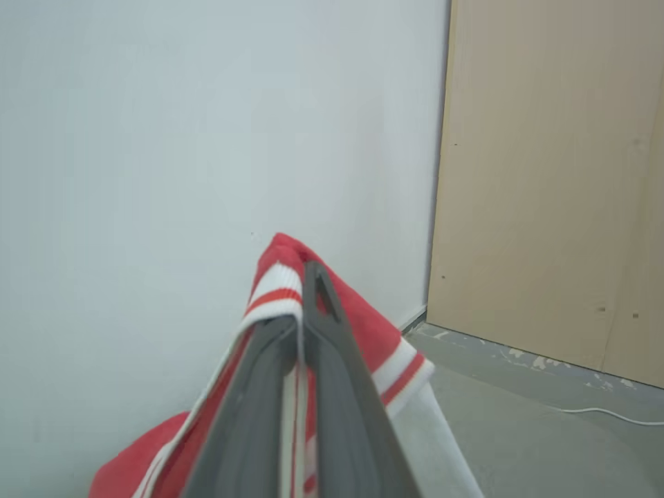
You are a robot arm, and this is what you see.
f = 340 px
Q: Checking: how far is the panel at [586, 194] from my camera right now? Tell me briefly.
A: About 1.011 m from the camera.
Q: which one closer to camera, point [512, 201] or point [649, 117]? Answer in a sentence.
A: Point [649, 117] is closest.
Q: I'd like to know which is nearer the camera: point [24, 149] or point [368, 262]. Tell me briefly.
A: Point [24, 149], it seems.
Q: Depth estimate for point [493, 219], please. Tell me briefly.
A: Around 1.180 m.
